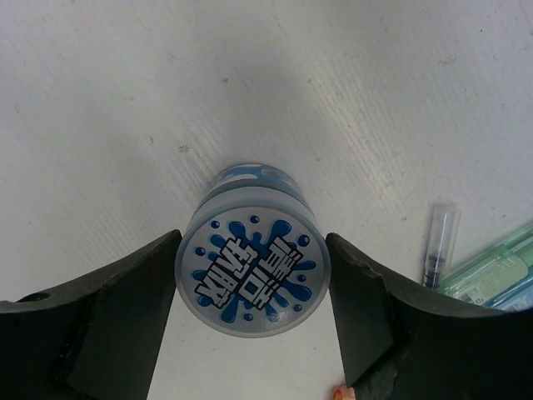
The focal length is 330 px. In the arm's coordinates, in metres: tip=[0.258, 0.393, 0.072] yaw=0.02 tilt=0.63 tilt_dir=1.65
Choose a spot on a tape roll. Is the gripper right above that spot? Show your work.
Tape roll: pixel (254, 279)
Going straight down, the gripper lands at: (252, 241)
Offset right in the image ~ 0.003 m
Offset up in the image ~ -0.008 m
Image right, in the arm's axes = (cos(yaw), sin(yaw)) = (cos(0.02), sin(0.02)) = (1.000, 0.020)
Image up, in the arm's axes = (-sin(yaw), cos(yaw)) = (-0.020, 1.000)
Move = offset right * image right + offset up * image up = 0.003 * (1.000, 0.020) + (-0.008) * (-0.020, 1.000) = (0.003, -0.008) m
Target = tip + move = (0.258, 0.393) + (0.003, -0.008) = (0.261, 0.385) m
Length of the move = sqrt(0.003**2 + (-0.008)**2) = 0.009 m
Lined up (within 0.02 m)? 0.009 < 0.02, so yes
